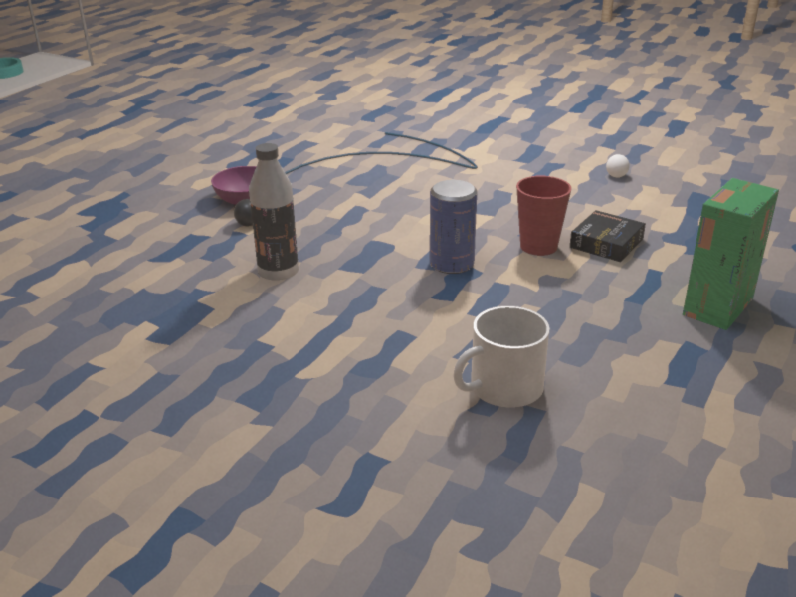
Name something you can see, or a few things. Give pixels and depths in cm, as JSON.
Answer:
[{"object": "can", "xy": [453, 226], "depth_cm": 122.2}, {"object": "mug", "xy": [506, 365], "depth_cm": 97.6}]

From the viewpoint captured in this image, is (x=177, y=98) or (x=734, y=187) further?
(x=177, y=98)

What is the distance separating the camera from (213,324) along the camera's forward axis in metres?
1.16

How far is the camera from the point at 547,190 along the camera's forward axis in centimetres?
132.0

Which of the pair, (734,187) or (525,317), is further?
(734,187)

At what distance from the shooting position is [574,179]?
1.54 m

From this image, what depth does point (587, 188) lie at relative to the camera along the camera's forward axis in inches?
59.51

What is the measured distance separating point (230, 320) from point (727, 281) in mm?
645

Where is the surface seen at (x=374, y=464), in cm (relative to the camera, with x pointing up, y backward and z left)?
(-17.6, -92.8, 2.5)

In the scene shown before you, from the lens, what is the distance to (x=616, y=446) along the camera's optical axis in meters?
0.95

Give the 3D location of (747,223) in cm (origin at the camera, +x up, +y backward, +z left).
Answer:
(9.1, -105.6, -42.2)

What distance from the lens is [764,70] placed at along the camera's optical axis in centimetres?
206.4

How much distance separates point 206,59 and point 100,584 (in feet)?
5.40

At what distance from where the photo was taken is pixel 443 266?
4.132 ft

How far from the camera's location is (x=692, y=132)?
172.8 centimetres

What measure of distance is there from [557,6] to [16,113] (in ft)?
5.12

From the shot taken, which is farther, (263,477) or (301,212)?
(301,212)

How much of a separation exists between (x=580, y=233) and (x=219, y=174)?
615 millimetres
